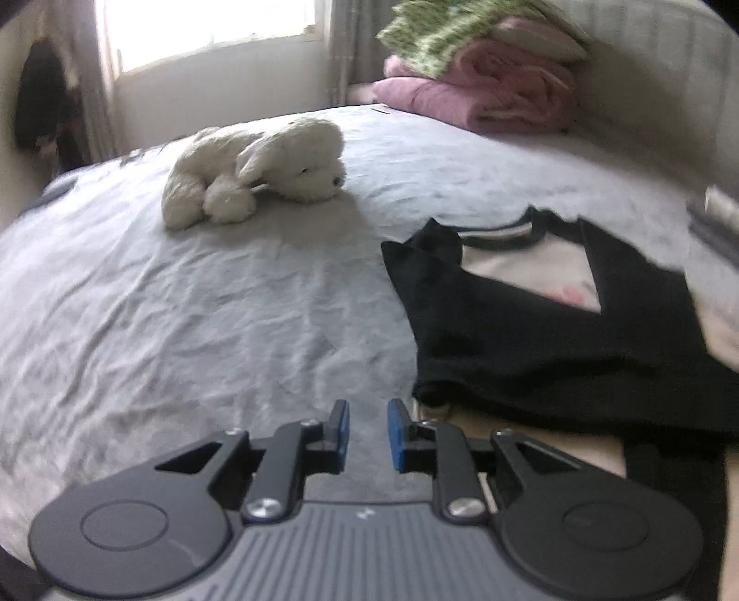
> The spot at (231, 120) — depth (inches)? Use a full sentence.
The picture puts the spot at (231, 120) at a depth of 73.3 inches.
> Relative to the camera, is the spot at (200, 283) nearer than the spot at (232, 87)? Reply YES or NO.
YES.
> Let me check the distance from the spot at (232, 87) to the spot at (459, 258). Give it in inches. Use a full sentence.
The segment joining the spot at (232, 87) and the spot at (459, 258) has a length of 88.8 inches.
